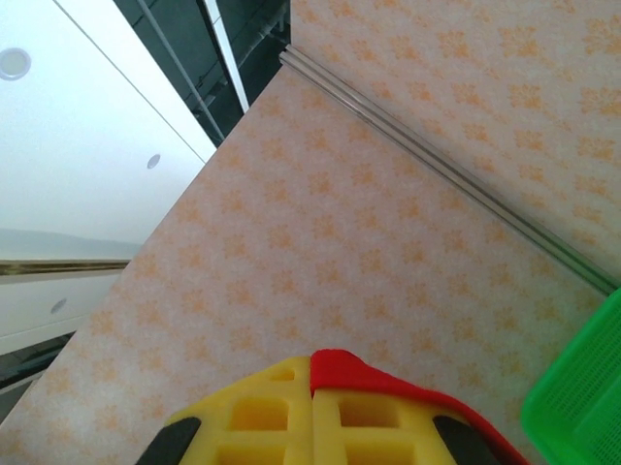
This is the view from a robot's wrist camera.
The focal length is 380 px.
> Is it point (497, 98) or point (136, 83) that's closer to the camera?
Point (497, 98)
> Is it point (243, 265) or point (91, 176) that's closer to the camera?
Point (243, 265)
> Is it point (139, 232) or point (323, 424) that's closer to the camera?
Point (323, 424)
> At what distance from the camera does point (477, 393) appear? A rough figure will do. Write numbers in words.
Seventy-nine centimetres
